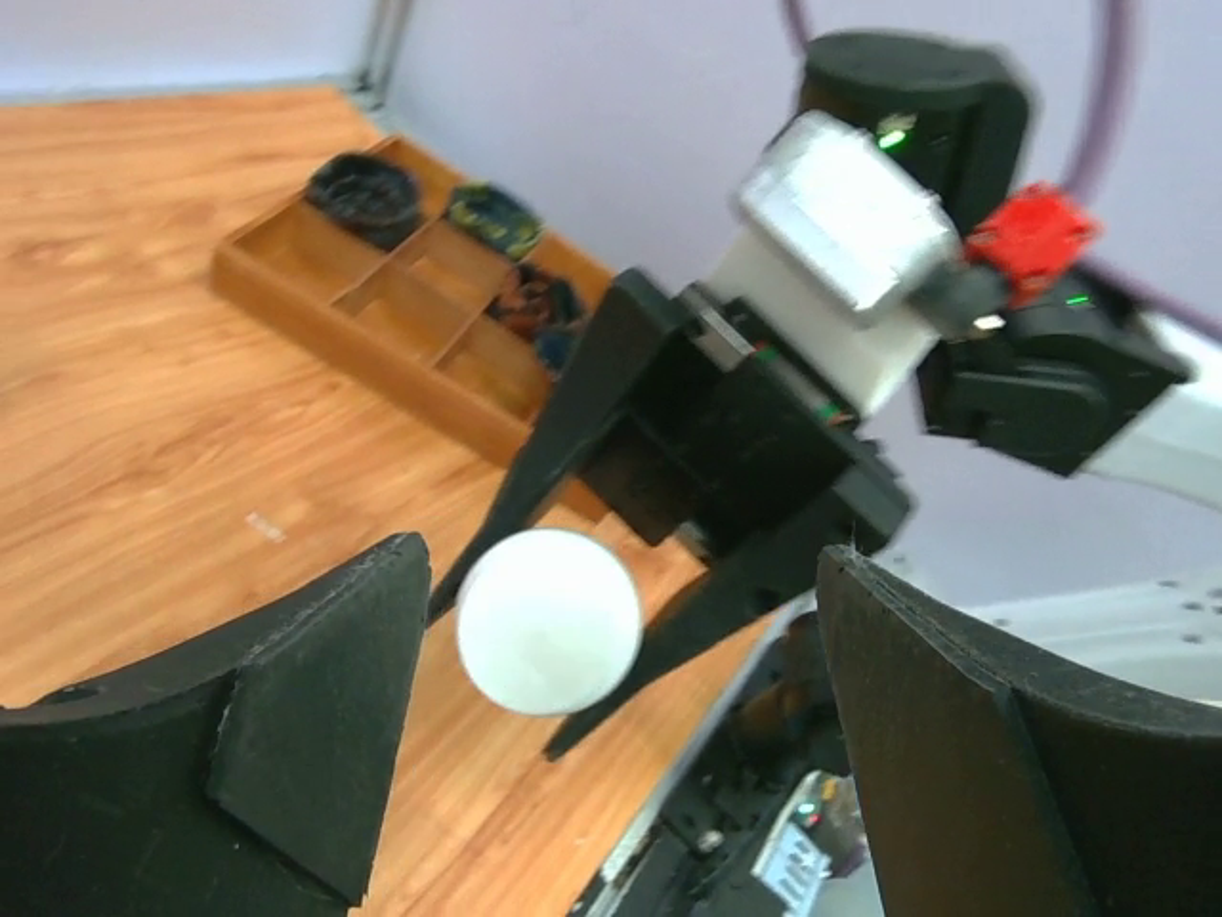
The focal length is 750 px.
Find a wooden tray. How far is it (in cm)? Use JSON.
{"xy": [396, 319], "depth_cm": 62.1}
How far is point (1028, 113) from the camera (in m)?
0.219
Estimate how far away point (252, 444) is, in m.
0.501
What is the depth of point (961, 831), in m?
0.084
